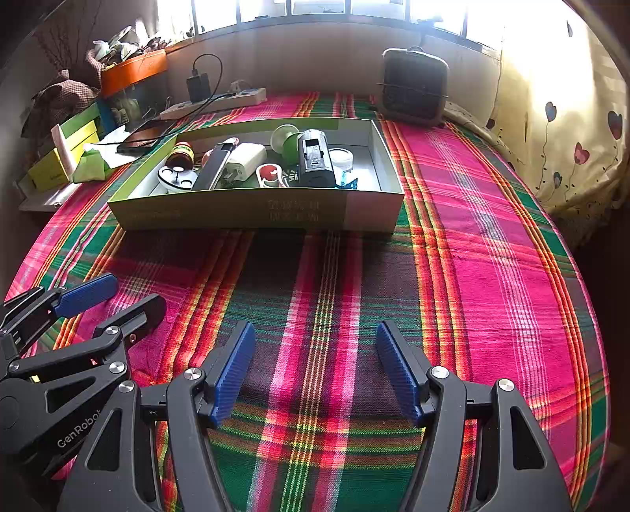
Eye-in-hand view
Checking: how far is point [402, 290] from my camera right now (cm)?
Roughly 13.9 cm.
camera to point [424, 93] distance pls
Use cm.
Roughly 28.3 cm.
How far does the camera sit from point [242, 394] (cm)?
Roughly 10.3 cm.
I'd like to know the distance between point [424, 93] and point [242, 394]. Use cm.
Roughly 43.4 cm.
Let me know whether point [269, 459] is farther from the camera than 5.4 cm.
Yes.
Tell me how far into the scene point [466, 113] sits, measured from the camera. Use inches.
Roughly 15.5 in.
